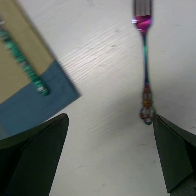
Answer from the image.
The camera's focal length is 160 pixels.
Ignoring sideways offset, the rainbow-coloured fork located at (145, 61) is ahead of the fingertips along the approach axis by 0.109 metres.
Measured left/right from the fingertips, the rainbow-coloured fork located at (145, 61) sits 0.047 metres to the right.
